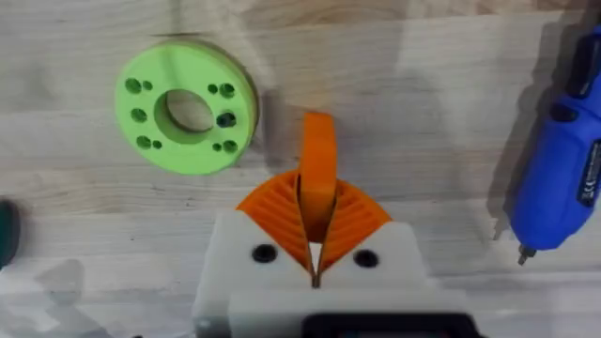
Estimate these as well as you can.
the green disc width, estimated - 89 mm.
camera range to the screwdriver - 224 mm.
